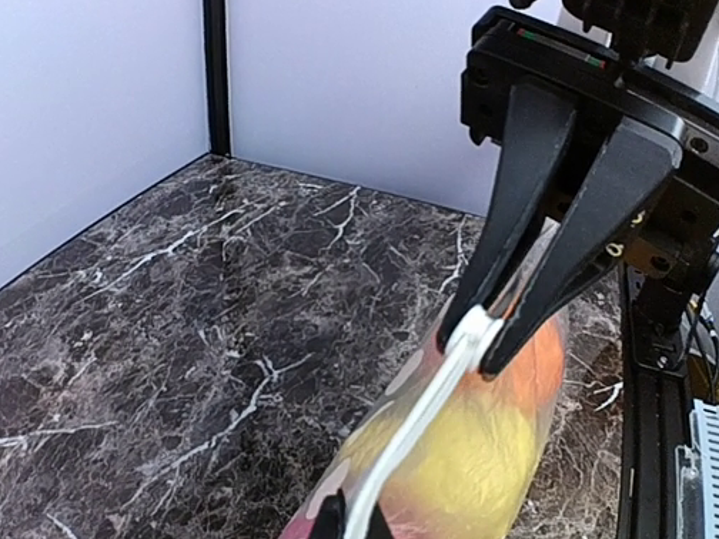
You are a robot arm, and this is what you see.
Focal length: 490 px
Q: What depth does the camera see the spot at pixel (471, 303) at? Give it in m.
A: 0.125 m
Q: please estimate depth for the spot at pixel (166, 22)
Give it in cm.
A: 68.0 cm
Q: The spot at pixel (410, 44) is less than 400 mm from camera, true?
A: nope
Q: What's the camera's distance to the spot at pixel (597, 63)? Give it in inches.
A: 5.1 in
